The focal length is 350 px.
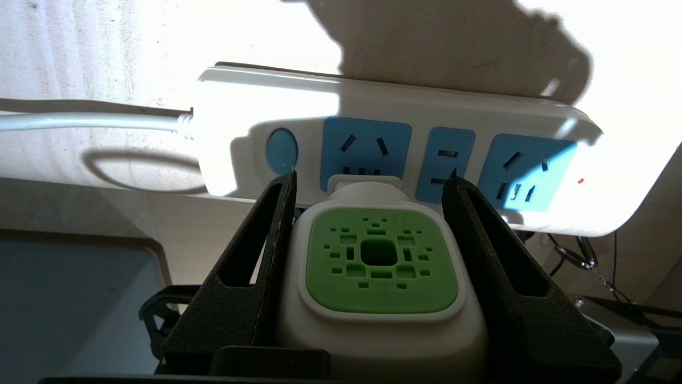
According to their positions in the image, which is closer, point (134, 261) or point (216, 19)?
point (216, 19)

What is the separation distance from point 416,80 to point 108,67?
0.152 metres

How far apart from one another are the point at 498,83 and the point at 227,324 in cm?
16.1

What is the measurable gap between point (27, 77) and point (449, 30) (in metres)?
0.209

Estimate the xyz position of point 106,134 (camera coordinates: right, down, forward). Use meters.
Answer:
(-0.131, -0.035, 0.191)

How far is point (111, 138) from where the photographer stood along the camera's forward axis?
0.193 m

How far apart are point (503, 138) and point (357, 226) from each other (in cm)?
10.8

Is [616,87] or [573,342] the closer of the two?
[573,342]

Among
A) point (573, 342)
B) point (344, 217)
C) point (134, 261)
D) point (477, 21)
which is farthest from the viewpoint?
point (134, 261)

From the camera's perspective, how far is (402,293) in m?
0.072

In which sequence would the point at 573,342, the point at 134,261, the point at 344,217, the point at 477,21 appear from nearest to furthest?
1. the point at 573,342
2. the point at 344,217
3. the point at 477,21
4. the point at 134,261

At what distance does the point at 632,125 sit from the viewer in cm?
17.3

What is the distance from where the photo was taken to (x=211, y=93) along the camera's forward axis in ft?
0.498

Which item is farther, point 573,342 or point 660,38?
point 660,38

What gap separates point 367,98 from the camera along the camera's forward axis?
15.2 centimetres

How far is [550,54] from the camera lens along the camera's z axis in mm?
158

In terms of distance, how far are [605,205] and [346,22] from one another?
16.4 centimetres

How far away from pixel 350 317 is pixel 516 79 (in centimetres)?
15.0

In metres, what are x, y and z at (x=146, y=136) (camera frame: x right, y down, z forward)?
(-0.108, -0.034, 0.191)

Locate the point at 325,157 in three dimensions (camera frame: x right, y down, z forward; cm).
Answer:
(-0.8, -1.9, 16.6)

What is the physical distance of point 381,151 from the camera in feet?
0.535

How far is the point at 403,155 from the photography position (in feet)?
0.537

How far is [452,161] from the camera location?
16.5 cm
